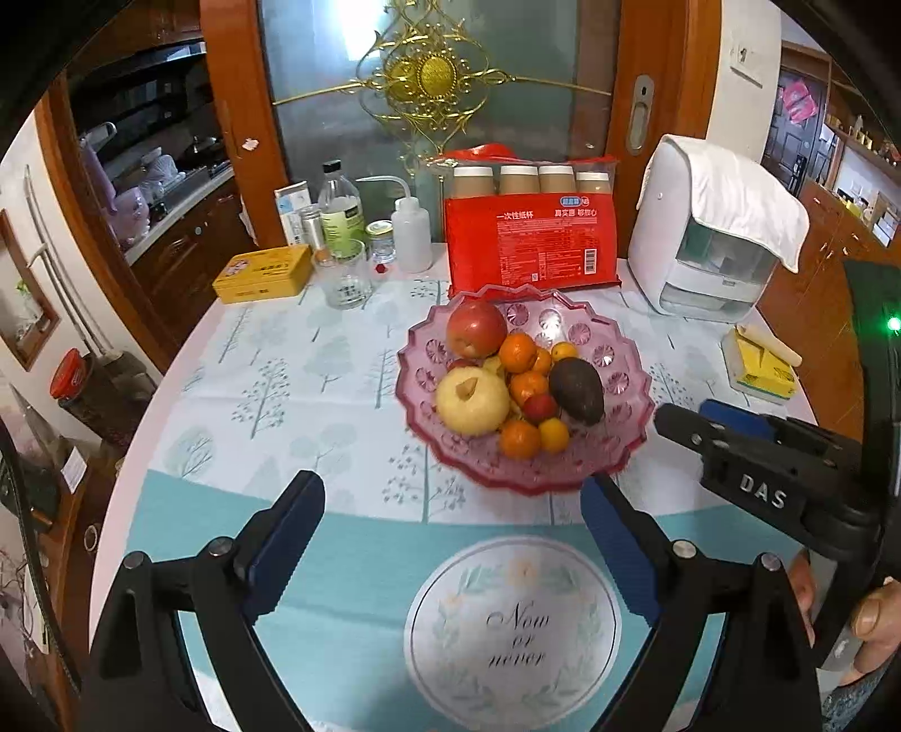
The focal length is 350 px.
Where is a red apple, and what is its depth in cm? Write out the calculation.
Pixel: (476, 327)
Edges: (446, 329), (507, 329)
Span in the image = 507 - 446 = 61 px
True span: about 6.8 cm
Depth = focal length * true span / span in the image = 350 * 6.8 / 61 = 39.0 cm
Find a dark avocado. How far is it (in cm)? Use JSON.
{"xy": [576, 390], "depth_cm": 34.6}
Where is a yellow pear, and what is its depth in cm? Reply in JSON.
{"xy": [471, 400], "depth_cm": 31.6}
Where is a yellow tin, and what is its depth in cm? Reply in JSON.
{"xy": [263, 272], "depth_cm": 52.5}
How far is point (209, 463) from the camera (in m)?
0.357
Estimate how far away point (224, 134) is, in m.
0.454
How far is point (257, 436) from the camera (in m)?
0.383
